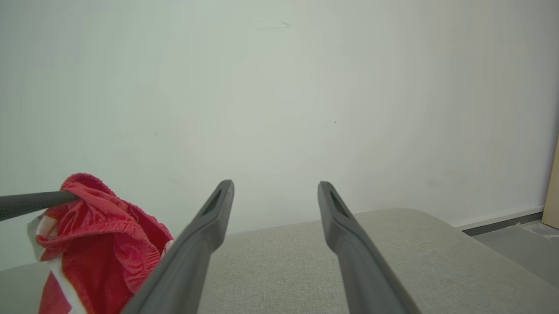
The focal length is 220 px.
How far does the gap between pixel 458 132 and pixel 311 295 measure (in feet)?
2.535

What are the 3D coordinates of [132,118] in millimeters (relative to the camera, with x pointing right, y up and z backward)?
(-429, 114, -629)

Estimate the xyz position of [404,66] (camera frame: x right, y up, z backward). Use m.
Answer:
(0.396, 0.281, -0.655)

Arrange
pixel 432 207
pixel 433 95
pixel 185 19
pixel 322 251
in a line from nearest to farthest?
1. pixel 322 251
2. pixel 185 19
3. pixel 433 95
4. pixel 432 207

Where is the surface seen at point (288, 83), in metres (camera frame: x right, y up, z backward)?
(0.033, 0.222, -0.643)

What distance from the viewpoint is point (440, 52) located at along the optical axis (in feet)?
2.145

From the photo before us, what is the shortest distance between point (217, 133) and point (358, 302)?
640 millimetres

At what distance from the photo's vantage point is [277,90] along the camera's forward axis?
0.644 metres

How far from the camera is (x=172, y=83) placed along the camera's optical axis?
619mm

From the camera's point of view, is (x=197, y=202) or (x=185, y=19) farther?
(x=197, y=202)

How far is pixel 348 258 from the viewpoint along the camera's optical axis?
7.3cm

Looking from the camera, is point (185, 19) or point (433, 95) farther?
point (433, 95)

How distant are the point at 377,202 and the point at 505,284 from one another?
1.718 ft

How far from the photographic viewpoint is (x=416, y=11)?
623mm

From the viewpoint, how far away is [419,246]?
331 mm

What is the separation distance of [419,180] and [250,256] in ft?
2.199

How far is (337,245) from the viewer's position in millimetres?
81

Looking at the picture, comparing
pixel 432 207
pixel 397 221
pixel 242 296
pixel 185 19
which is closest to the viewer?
pixel 242 296

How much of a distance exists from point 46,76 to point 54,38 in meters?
0.108

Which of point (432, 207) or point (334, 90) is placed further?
point (432, 207)

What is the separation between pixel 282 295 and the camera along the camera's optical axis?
278mm

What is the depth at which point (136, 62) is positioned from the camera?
23.59 inches

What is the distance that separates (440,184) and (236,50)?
0.831 meters
